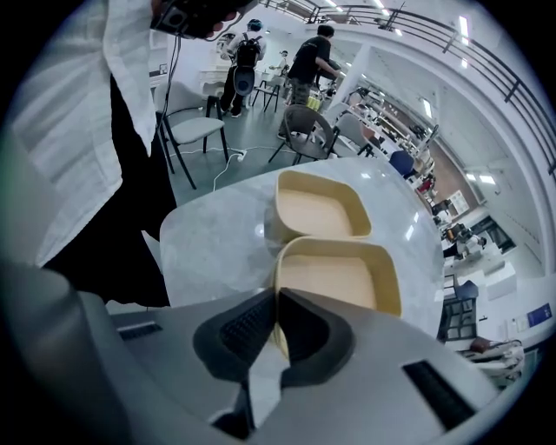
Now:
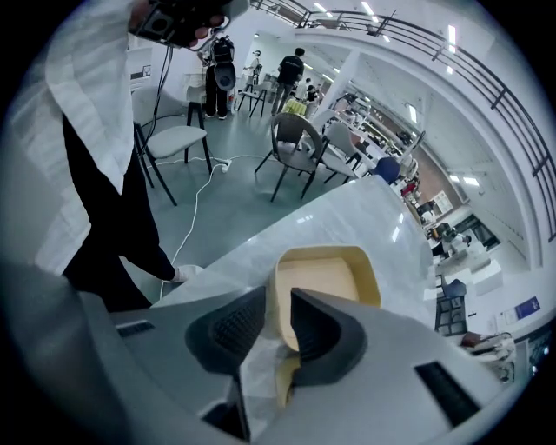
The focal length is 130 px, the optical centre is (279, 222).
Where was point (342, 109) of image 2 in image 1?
[356, 104]
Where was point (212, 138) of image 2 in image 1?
[228, 131]
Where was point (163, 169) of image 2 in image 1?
[184, 157]
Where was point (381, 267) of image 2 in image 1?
[379, 223]
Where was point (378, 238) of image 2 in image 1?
[376, 201]
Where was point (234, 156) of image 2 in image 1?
[250, 147]
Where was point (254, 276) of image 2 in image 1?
[261, 197]
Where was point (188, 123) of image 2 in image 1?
[207, 115]
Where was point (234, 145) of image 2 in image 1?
[250, 138]
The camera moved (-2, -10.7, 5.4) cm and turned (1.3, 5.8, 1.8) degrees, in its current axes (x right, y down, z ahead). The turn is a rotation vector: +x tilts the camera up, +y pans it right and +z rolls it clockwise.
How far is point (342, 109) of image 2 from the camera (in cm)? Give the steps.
Match in image 1: (356, 104)
Lens distortion: too large to triangulate
Estimated depth ~ 235.5 cm
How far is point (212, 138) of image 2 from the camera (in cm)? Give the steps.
Match in image 1: (228, 131)
Lens distortion: too large to triangulate
Estimated depth ~ 147.3 cm
